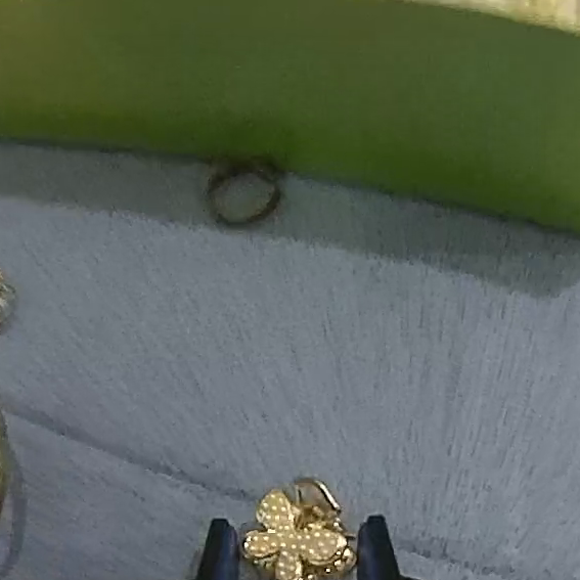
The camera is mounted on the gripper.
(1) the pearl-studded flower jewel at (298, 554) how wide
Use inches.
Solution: 0.8 in
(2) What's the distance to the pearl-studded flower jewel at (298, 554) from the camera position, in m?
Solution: 0.119 m
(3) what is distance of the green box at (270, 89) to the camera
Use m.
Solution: 0.142 m
